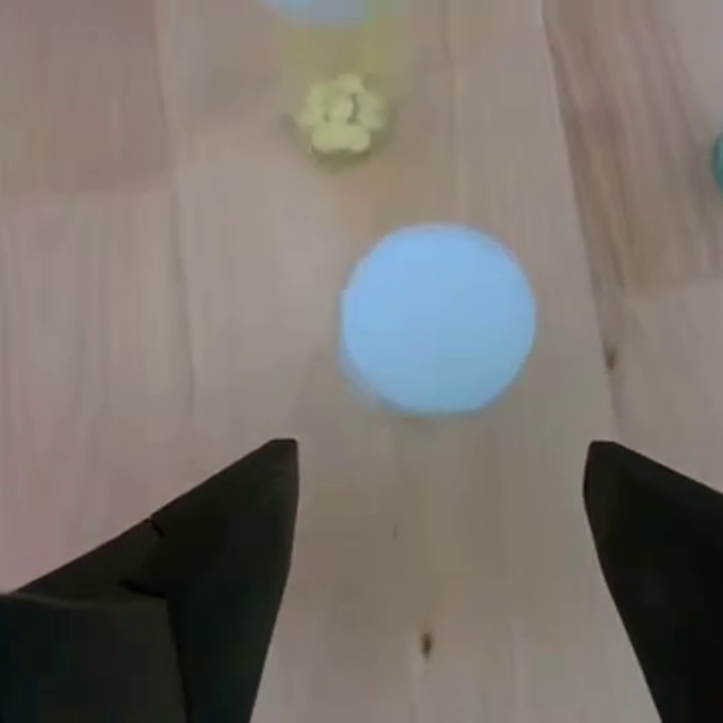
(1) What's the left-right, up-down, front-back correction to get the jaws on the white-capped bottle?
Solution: Left by 0.2 cm, up by 3.2 cm, back by 1.4 cm
